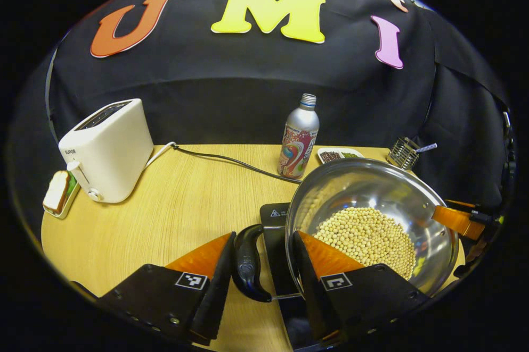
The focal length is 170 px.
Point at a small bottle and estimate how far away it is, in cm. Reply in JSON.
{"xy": [301, 131], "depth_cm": 26.8}
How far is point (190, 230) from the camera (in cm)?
21.7
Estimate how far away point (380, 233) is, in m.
0.188
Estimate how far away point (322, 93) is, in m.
0.502
